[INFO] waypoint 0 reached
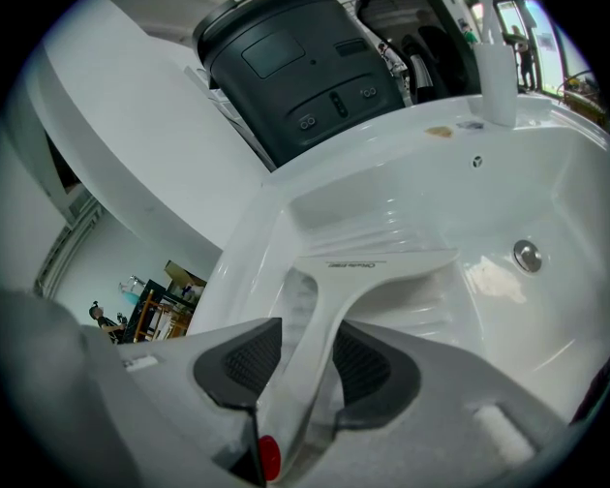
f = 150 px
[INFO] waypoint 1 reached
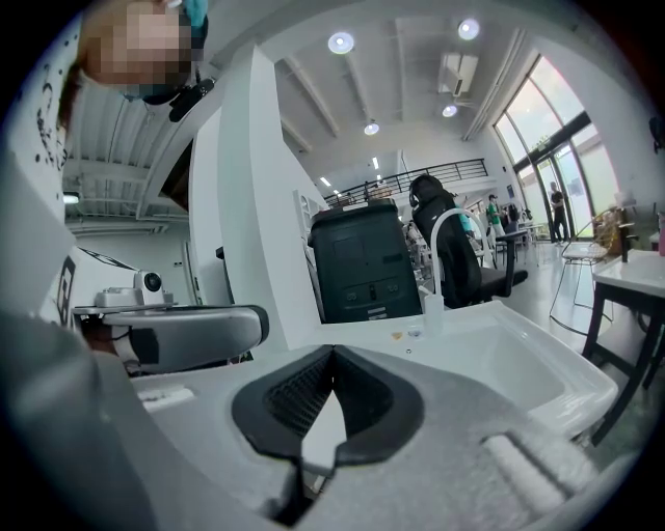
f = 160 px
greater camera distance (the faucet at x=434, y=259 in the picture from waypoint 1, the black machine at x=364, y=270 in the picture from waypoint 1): The black machine
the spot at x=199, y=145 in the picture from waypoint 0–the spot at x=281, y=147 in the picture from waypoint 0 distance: 32.5 cm
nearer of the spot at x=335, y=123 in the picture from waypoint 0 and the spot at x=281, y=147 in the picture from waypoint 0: The spot at x=335, y=123 in the picture from waypoint 0
